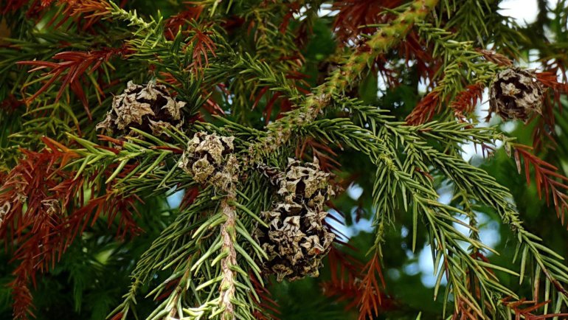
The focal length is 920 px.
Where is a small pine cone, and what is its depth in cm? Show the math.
Position in the image: (143, 110)
Opposite edges: (97, 124), (184, 105)
Span in pixels = √((184 − 97)² + (124 − 105)²) = 89 px
Actual span ≈ 2.7 cm
Distance from the camera = focal length × actual span ÷ span in pixels = 920 × 2.7 ÷ 89 = 27.9 cm
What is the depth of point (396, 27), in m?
0.33
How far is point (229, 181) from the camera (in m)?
0.26
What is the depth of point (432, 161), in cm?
29.0
